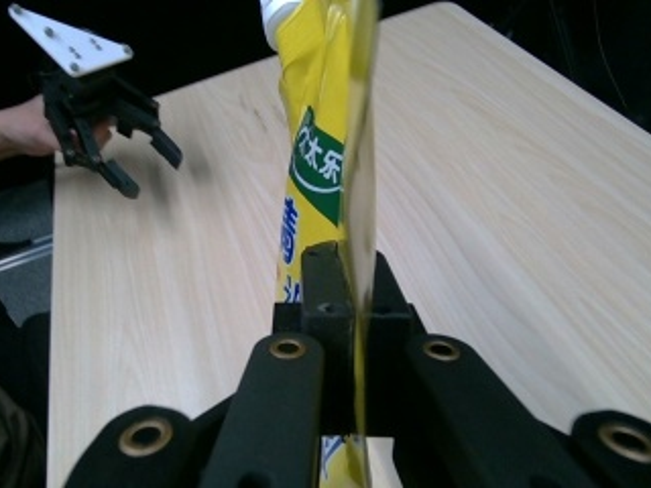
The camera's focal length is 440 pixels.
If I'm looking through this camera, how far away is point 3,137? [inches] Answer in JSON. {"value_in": 18.1}
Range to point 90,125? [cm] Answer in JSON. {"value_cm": 41.6}
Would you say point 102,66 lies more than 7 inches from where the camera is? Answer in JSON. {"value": true}
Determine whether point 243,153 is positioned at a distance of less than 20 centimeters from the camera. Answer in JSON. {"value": false}
